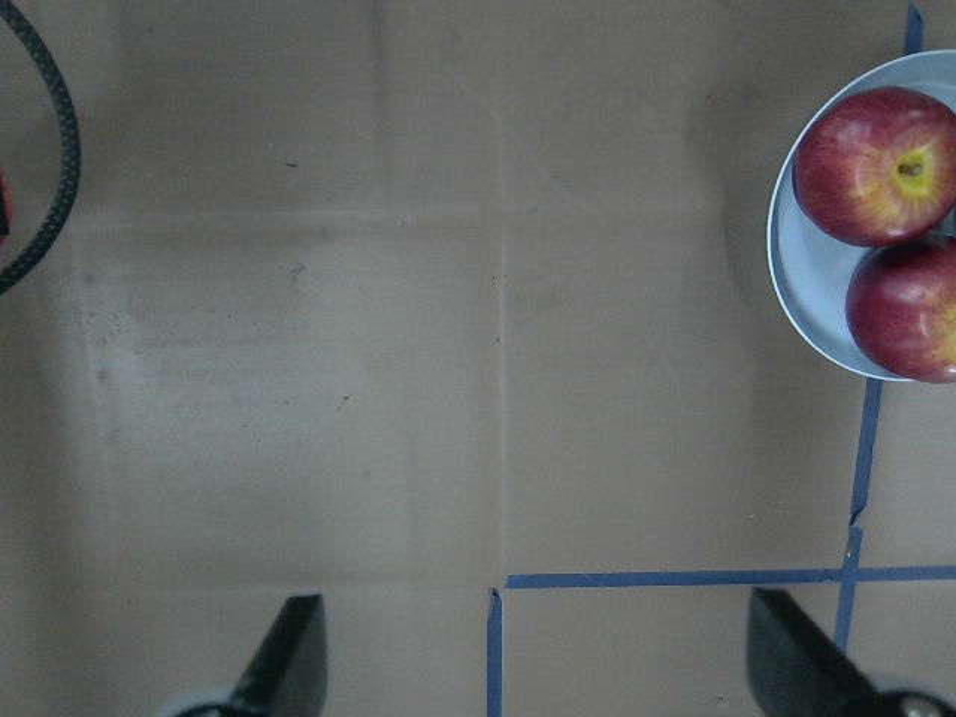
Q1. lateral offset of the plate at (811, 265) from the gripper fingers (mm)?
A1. 182 mm to the right

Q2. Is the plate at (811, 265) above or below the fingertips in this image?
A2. Above

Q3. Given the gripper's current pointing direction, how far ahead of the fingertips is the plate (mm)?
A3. 255 mm

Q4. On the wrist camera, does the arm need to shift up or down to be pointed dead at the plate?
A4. Up

